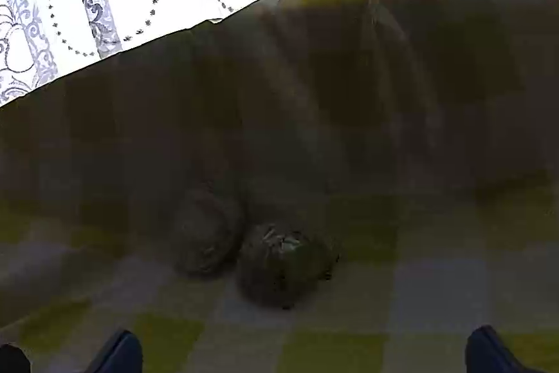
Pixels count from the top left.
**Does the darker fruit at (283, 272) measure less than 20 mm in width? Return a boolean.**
false

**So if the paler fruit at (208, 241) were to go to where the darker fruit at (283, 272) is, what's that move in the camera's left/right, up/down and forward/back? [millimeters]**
57 mm right; 16 mm down; 45 mm back

